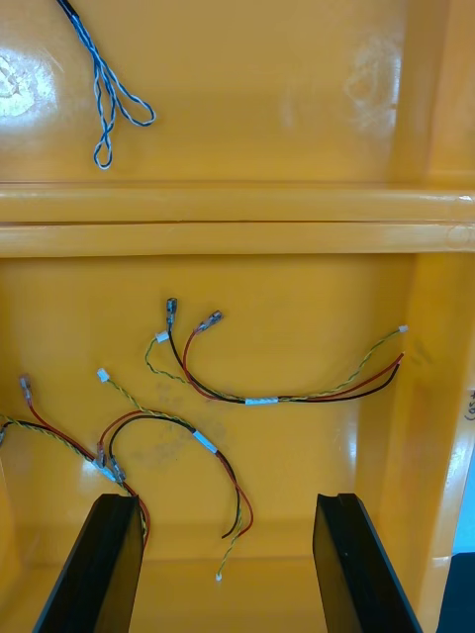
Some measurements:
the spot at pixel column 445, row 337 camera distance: 232 mm
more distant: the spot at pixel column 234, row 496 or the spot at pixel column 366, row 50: the spot at pixel column 234, row 496
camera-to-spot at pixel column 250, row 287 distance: 262 mm
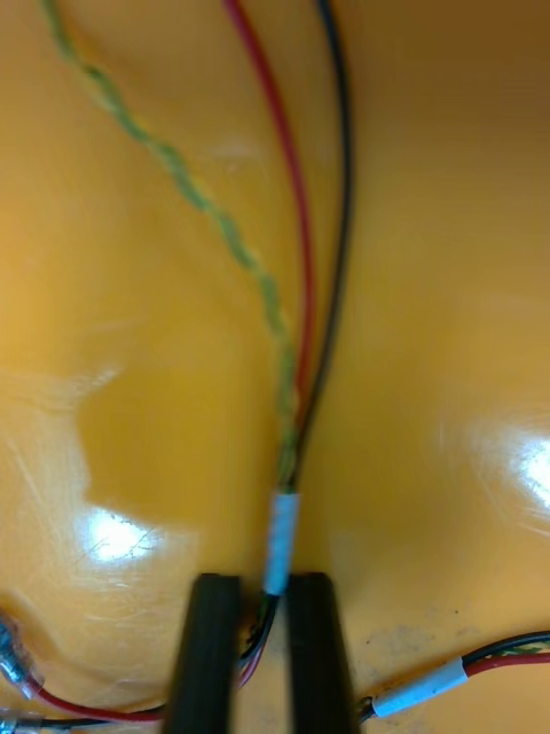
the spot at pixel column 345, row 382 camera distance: 80 mm
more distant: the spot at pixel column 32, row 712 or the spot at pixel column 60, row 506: the spot at pixel column 32, row 712
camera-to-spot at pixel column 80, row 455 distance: 85 mm
